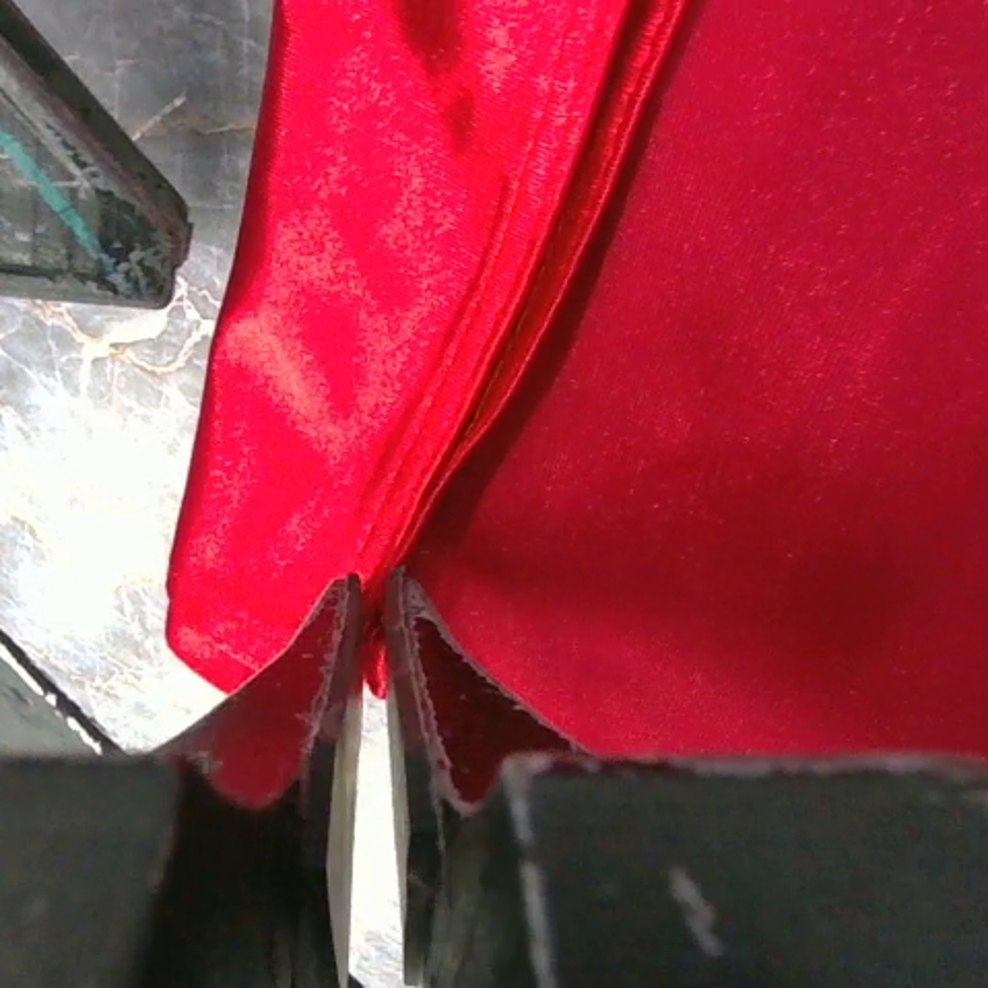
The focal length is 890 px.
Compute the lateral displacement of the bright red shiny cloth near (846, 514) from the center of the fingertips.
62 mm to the right.
